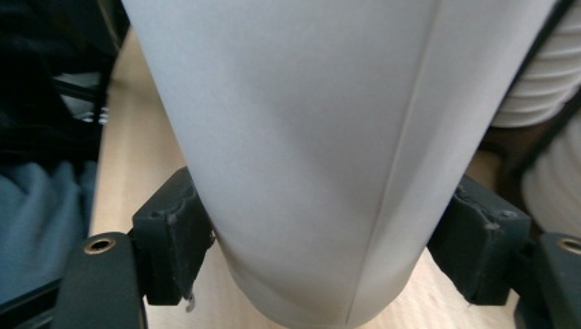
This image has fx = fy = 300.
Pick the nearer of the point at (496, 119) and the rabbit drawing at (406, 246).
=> I don't see a rabbit drawing.
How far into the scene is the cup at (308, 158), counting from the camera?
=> 48 mm
